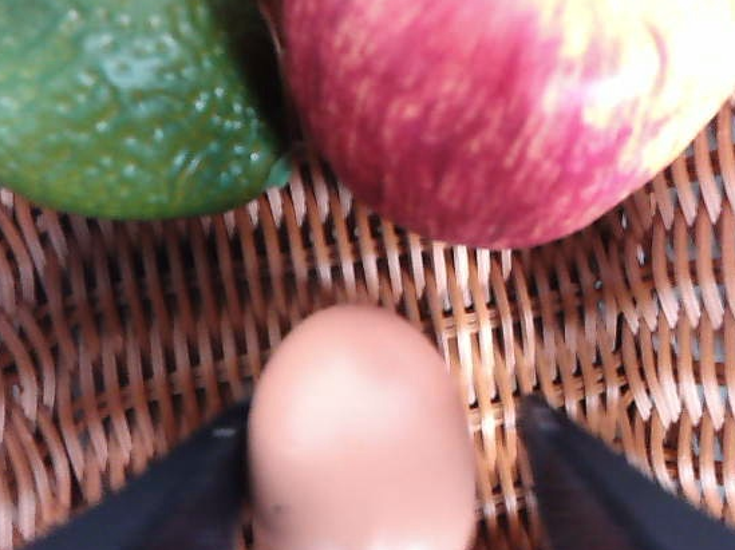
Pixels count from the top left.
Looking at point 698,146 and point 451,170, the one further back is point 698,146.
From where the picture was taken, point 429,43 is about 70 mm away.
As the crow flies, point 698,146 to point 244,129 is 85 mm.
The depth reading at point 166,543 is 84 mm.
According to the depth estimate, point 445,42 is 69 mm from the camera.
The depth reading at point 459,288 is 141 mm.
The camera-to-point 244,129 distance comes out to 103 mm.
